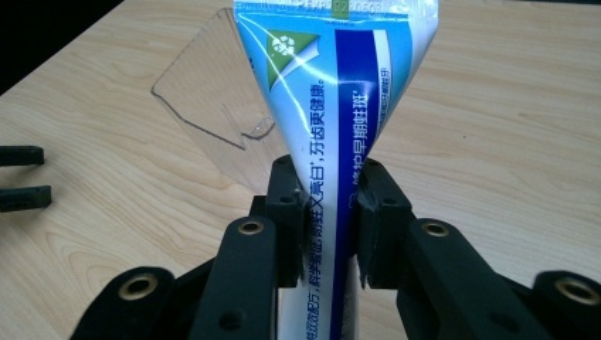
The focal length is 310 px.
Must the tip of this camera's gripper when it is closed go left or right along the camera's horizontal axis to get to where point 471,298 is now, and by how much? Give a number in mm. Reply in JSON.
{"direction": "right", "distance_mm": 20}

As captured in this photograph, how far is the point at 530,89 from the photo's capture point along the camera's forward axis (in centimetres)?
27.5

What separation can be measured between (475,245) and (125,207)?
30.6 centimetres

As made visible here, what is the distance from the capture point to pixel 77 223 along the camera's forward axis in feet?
0.999

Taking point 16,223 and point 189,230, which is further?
point 16,223

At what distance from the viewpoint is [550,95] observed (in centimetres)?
26.7

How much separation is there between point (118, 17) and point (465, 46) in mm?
573

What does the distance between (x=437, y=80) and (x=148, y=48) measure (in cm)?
41.1

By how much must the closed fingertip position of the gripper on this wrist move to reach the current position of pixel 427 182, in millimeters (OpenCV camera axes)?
(93, 3, 134)

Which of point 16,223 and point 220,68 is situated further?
point 16,223

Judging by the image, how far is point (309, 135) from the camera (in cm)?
8.0

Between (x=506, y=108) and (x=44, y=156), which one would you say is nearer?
(x=506, y=108)

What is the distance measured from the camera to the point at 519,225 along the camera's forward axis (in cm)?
21.3

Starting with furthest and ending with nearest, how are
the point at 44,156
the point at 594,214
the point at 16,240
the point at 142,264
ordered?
1. the point at 44,156
2. the point at 16,240
3. the point at 142,264
4. the point at 594,214

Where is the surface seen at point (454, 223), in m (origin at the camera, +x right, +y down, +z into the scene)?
(0.113, 0.039, 0.224)

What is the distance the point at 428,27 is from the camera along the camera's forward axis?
79 millimetres

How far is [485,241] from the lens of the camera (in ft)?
0.696

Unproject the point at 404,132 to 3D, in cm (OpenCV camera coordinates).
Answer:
(9.4, -3.4, 27.8)

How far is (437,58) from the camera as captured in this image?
32.2 cm

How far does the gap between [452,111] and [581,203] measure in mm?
117

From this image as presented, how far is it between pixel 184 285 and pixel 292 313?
42 mm

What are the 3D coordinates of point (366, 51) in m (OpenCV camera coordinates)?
(0.016, -0.029, 0.076)

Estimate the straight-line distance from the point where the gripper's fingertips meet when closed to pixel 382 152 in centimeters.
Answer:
17.3

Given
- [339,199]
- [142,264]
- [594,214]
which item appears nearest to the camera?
[339,199]

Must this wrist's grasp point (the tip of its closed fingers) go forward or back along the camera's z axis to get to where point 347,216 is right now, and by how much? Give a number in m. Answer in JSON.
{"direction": "back", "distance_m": 0.027}

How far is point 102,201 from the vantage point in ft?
1.022

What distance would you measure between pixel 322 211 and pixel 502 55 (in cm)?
32.0
